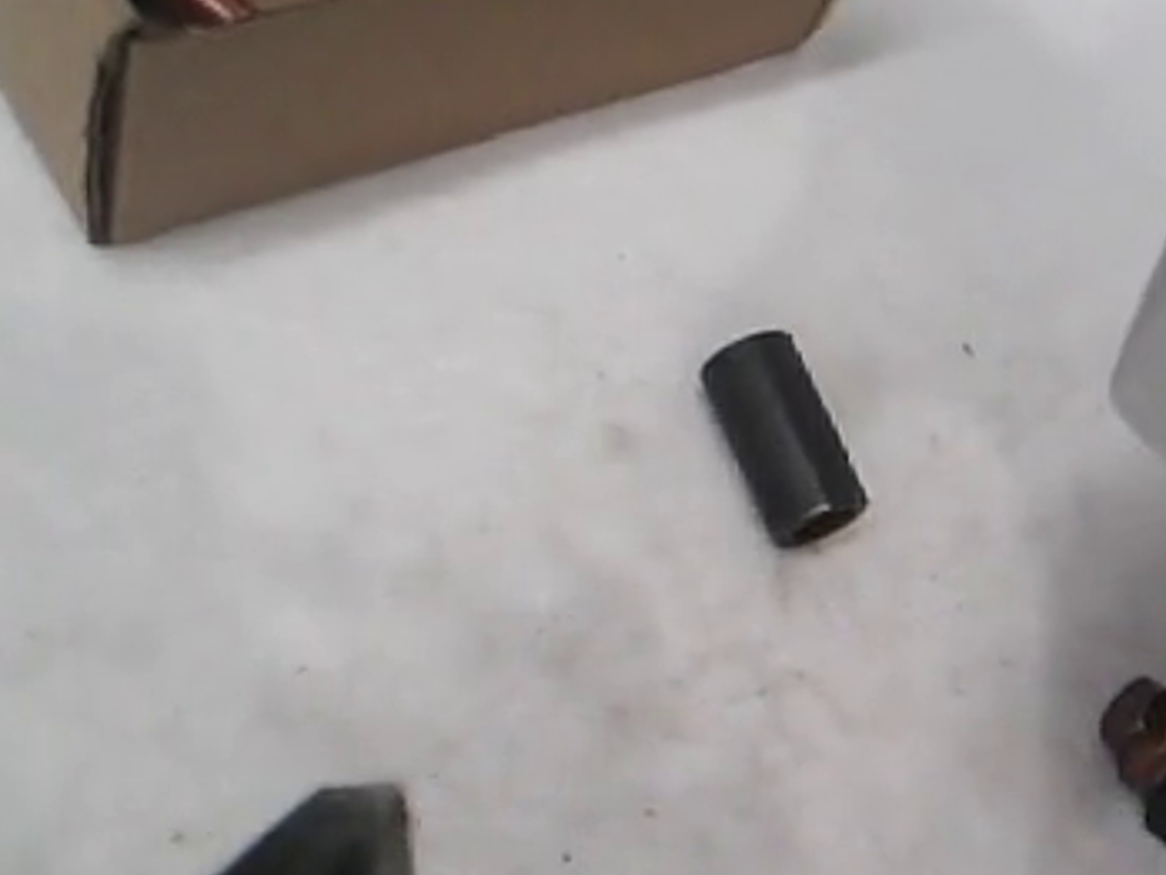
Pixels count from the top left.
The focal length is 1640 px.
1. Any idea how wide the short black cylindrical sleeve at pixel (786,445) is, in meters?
0.018 meters
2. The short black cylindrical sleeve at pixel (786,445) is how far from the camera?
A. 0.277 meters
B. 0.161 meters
A
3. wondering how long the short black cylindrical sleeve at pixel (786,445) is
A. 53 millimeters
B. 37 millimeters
B
